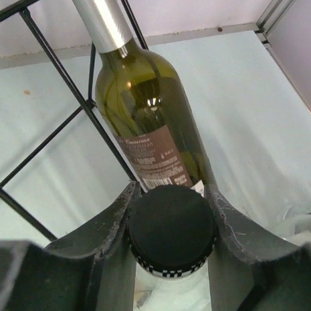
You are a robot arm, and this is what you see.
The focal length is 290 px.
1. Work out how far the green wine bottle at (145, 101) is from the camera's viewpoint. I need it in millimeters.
225 millimeters
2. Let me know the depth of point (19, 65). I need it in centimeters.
41.2 centimeters
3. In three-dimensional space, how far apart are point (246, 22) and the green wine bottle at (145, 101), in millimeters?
503 millimeters
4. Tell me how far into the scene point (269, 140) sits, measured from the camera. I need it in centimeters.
47.1 centimeters
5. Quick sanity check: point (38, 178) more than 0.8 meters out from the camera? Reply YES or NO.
NO
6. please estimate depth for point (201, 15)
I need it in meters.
0.525 meters
